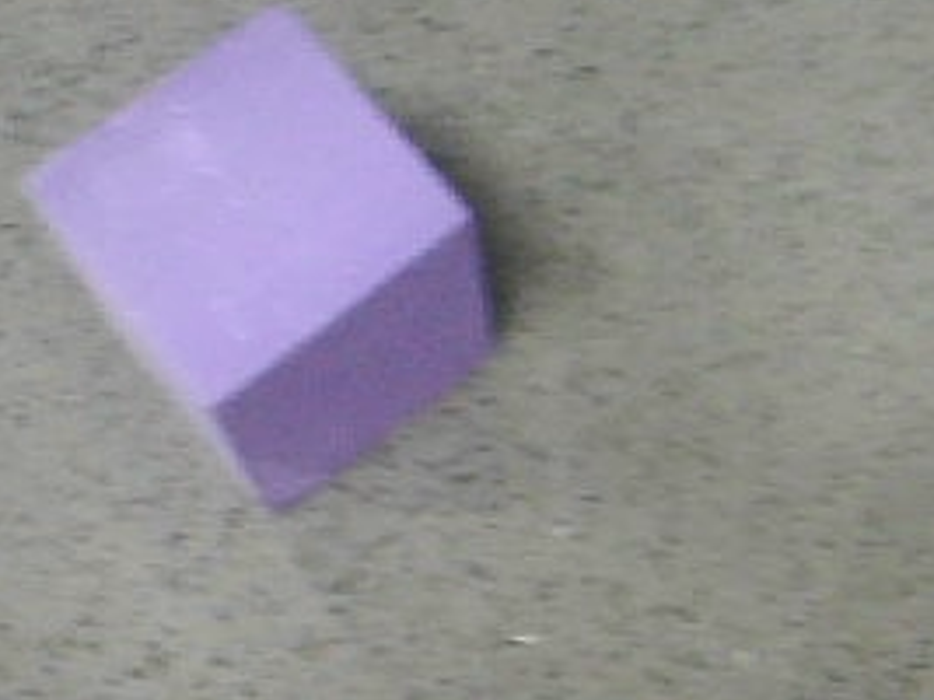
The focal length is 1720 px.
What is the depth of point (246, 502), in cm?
36.3
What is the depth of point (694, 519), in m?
0.36
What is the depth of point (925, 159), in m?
0.39
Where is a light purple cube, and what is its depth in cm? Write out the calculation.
Position in the image: (274, 246)
Edges: (155, 90), (409, 416)
Size in pixels = √((409 − 155)² + (416 − 90)²) = 413 px
Actual size ≈ 8.0 cm
Distance from the camera = focal length × actual size ÷ size in pixels = 1720 × 8.0 ÷ 413 = 33.3 cm
